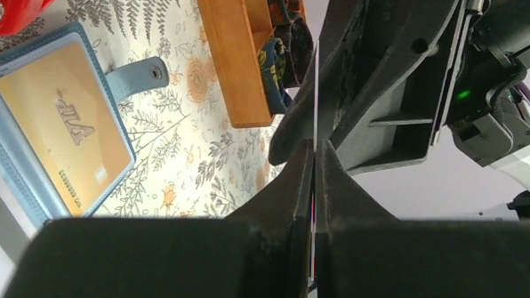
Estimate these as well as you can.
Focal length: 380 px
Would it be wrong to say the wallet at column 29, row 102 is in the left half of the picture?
no
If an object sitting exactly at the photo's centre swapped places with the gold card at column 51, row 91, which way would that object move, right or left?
left
